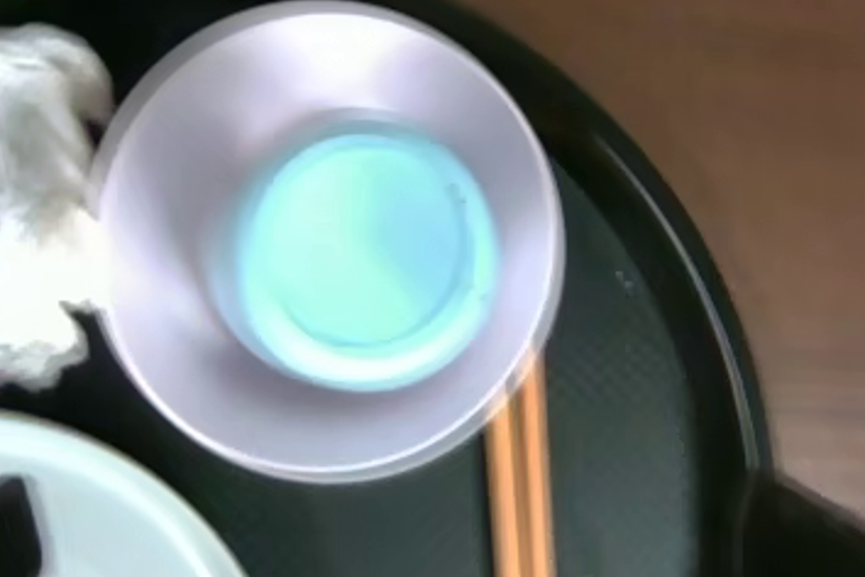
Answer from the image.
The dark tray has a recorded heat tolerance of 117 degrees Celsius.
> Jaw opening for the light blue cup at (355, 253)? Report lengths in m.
0.056 metres.
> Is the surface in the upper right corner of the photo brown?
Yes, it is brown.
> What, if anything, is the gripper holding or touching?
Nothing that can be clearly seen.
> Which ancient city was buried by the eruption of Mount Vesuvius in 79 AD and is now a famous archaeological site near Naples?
The city was Pompeii.
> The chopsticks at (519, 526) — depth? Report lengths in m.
0.251 metres.
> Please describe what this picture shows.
A dark round tray on a brown surface holds a pale cup or bowl with a bluish-green center, a pair of light brown sticks resembling chopsticks, a crumpled white item, and part of another pale round dish.
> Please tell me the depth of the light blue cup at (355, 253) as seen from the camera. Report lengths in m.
0.162 metres.
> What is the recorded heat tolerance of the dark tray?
117 degrees Celsius.
